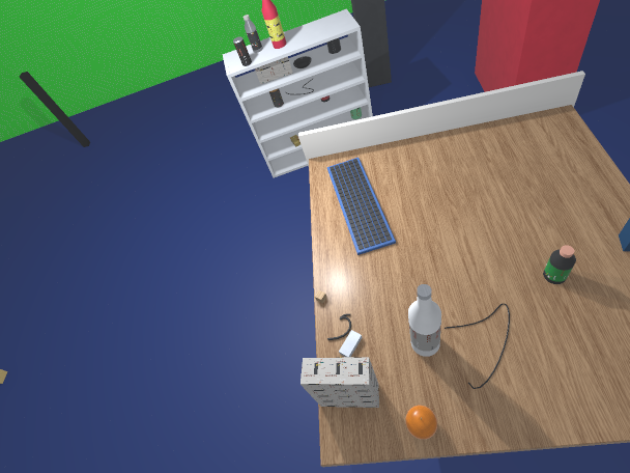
Looking at this photo, would you say the keyboard at 360,206 is nearer to the camera than the box at 341,382? Return a boolean. -> false
how far is the keyboard at 360,206 from point 594,167 in real life
I need it in millimetres. Answer in a sentence. -> My estimate is 767 millimetres.
What's the camera depth reading for the block at 350,344? I need it in millimetres. Tell me briefly. -> Maybe 1073 millimetres.
